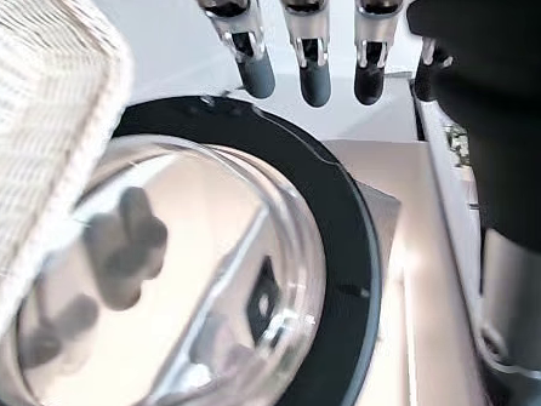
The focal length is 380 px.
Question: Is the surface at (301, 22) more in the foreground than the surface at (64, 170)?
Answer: yes

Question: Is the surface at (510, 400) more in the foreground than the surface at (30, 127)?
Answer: yes

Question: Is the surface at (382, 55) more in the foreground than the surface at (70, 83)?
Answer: yes

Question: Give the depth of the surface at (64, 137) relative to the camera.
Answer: 32.2 cm

